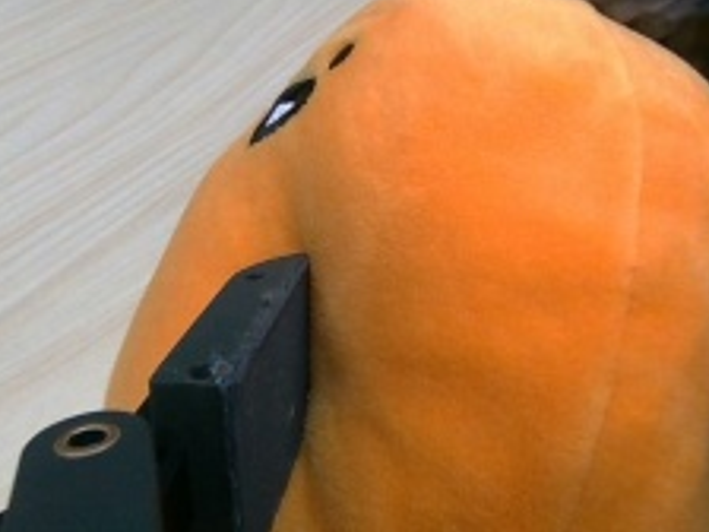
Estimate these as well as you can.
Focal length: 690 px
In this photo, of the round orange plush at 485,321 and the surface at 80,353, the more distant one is the surface at 80,353.
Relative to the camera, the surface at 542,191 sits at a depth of 0.078 m.
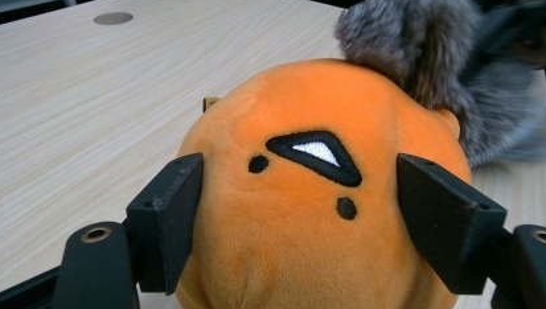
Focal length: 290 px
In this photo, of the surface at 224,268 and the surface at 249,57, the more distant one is the surface at 249,57.
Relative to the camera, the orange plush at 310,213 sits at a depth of 0.072 m.
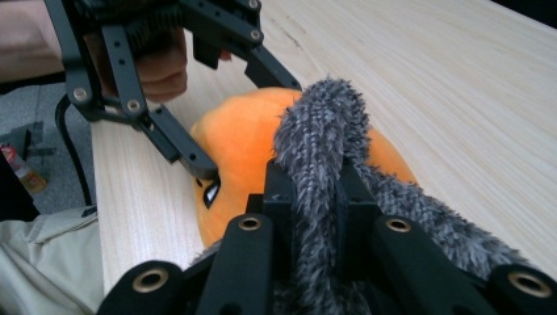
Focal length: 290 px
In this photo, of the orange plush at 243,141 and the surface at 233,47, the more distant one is the surface at 233,47.
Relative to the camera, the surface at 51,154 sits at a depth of 1.158 m.
